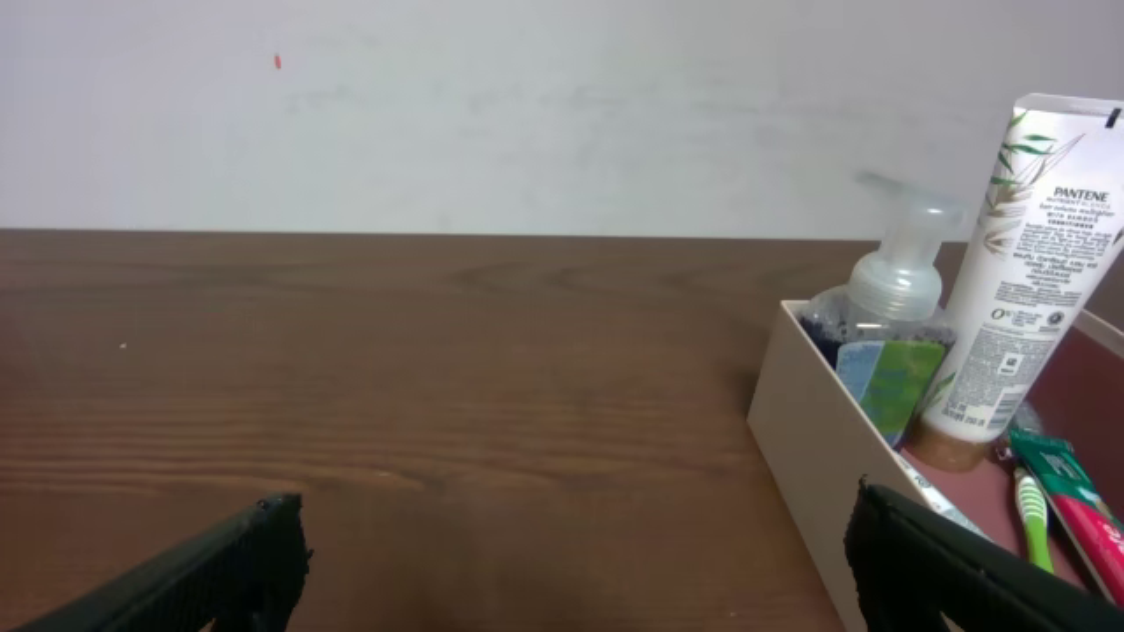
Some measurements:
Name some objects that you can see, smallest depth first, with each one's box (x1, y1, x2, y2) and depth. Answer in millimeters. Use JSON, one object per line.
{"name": "white Pantene tube", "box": [910, 95, 1124, 470], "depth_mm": 271}
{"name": "white box", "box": [748, 300, 1124, 632], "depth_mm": 282}
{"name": "clear pump bottle", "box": [797, 205, 961, 448], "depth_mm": 288}
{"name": "toothpaste tube", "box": [1008, 428, 1124, 604], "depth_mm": 300}
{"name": "green toothbrush", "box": [1015, 467, 1054, 572], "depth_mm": 306}

